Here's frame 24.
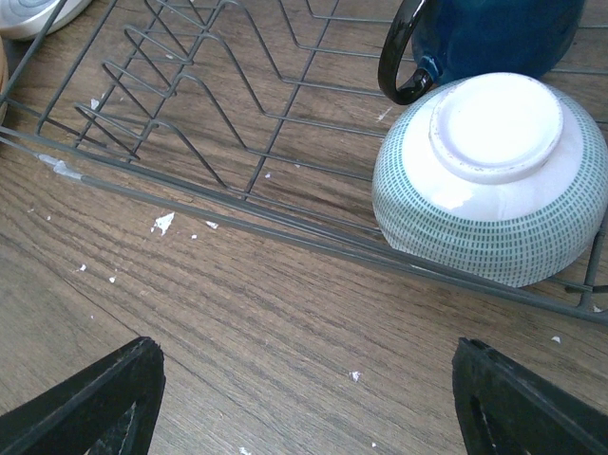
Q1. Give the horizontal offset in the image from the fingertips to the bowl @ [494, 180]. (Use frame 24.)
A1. right 7.3 cm

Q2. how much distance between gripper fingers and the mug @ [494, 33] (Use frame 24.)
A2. around 17.8 cm

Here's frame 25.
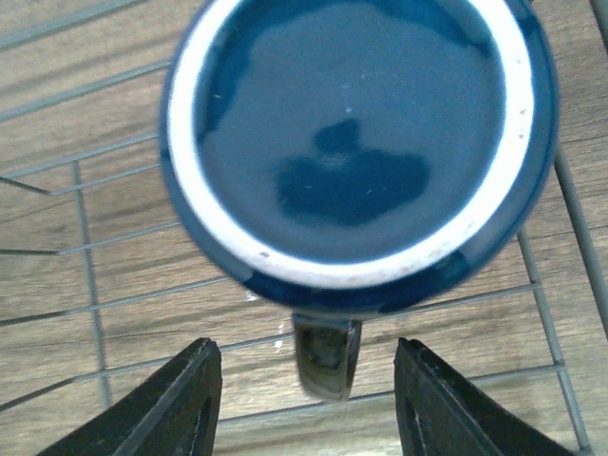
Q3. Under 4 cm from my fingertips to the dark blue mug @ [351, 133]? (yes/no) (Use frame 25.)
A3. no

